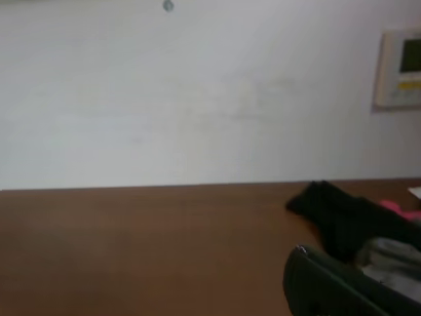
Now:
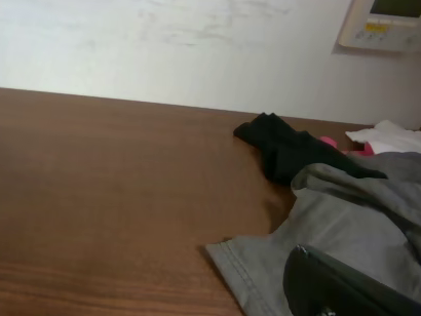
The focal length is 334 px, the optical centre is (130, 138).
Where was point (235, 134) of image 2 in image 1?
[288, 209]
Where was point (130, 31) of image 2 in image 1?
[171, 124]
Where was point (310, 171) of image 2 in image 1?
[372, 248]
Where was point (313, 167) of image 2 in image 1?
[375, 243]
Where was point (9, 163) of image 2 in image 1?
[80, 266]
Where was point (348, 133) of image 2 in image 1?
[412, 190]
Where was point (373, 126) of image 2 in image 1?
out of view
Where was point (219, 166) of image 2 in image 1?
[277, 246]
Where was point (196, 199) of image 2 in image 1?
[260, 286]
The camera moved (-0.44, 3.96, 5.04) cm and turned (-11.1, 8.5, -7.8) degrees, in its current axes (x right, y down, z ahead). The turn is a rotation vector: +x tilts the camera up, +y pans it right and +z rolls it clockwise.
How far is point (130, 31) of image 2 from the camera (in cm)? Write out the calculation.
In image 1: (171, 124)
Lens distortion: small
Without the rotation = (171, 124) rotated by (11.1, -8.5, 7.8) degrees = (128, 61)
Disparity in y = 61 - 31 = 30 px
Pixels from centre = 61 - 138 = -77 px
Depth = (focal length * move down - pixels from centre * move ahead) / disparity = (334 * 3.96 - (-77) * 5.04) / 30 = (1322.64 - (-388.08)) / 30 = 1710.72 / 30 = 57.0 cm
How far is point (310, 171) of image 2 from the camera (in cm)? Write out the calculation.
In image 1: (372, 248)
Lens distortion: small
Without the rotation = (372, 248) rotated by (11.1, -8.5, 7.8) degrees = (284, 198)
Disparity in y = 198 - 171 = 27 px
Pixels from centre = 198 - 138 = 60 px
Depth = (focal length * move down - pixels from centre * move ahead) / disparity = (334 * 3.96 - 60 * 5.04) / 27 = (1322.64 - 302.4) / 27 = 1020.24 / 27 = 37.8 cm
